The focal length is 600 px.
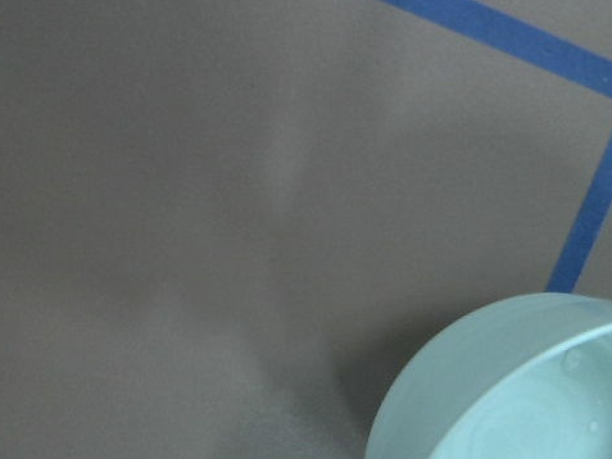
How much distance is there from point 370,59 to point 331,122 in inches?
0.80

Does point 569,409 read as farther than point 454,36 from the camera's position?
Yes

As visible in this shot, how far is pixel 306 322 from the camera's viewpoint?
0.18 meters

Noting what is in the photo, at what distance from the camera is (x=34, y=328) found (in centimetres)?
17.0

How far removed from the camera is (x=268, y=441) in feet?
0.62

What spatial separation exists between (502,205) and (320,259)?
0.06 meters

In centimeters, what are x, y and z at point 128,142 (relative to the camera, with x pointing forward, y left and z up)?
(16.0, 4.7, 2.3)

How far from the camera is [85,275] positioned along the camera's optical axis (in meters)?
0.17

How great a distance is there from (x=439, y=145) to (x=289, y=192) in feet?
0.15

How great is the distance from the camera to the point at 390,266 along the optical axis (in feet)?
0.59

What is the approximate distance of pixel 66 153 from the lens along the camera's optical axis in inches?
6.25

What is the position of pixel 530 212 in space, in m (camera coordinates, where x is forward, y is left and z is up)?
(0.181, -0.069, 0.005)

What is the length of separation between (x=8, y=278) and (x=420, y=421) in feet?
0.38

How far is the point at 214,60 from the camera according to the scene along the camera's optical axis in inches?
6.21

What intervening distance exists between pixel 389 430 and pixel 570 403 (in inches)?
2.61

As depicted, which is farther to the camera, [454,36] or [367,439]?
[367,439]

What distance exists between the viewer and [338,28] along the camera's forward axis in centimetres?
16.0

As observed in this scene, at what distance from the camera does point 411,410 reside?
0.527ft

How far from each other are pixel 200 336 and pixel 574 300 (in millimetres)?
109

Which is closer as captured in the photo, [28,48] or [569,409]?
[28,48]

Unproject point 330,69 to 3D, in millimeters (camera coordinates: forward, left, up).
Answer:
(162, -7, 44)
